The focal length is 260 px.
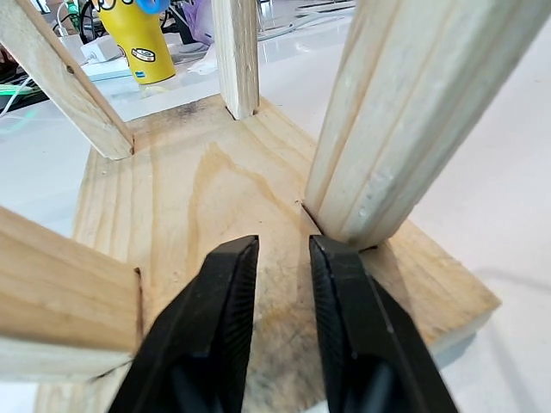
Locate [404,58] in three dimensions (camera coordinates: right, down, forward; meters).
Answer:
(0.032, -0.044, 0.068)

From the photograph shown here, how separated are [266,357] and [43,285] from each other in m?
0.068

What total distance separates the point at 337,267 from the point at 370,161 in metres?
0.035

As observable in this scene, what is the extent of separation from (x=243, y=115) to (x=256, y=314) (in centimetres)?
17.1

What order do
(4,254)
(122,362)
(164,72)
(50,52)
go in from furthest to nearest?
1. (164,72)
2. (50,52)
3. (122,362)
4. (4,254)

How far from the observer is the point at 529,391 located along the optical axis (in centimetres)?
8.2

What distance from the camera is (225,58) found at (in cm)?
21.1

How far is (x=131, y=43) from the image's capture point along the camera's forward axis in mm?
401

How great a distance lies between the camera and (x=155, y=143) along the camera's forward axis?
0.658 ft

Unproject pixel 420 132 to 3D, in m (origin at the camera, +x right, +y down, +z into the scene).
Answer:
(0.039, -0.026, 0.073)

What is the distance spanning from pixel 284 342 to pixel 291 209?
0.211 ft

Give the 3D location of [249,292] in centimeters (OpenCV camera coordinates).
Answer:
(-1.0, 2.2, 8.5)

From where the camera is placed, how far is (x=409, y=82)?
2.73 inches

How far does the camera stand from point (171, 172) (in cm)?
16.9

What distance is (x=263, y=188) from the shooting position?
0.479ft

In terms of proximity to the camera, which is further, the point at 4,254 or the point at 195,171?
the point at 195,171

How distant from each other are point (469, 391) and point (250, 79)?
22.7 cm

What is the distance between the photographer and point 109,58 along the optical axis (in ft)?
1.620

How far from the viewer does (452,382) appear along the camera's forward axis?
0.285 feet

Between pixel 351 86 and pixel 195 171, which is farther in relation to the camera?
pixel 195 171

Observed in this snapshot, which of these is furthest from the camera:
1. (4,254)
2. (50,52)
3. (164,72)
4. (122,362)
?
(164,72)

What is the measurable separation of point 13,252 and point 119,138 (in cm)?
15.2

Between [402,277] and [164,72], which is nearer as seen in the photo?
[402,277]
